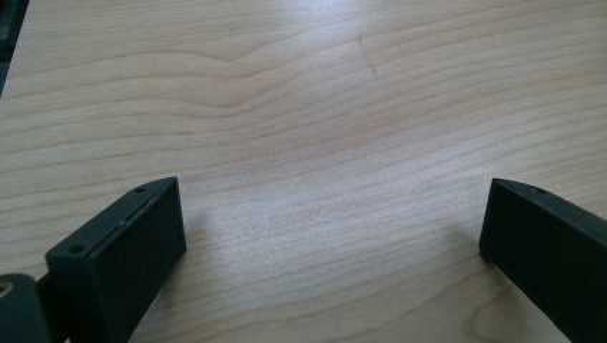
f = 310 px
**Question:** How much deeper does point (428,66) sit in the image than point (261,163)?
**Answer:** 21 millimeters.

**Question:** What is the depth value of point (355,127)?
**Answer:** 114 millimeters.

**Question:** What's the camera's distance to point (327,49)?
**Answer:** 133 millimeters.

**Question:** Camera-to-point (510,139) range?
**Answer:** 112 millimeters.

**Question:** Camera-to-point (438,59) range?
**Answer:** 130 millimeters.

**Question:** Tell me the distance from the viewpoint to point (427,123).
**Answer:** 115 millimeters.

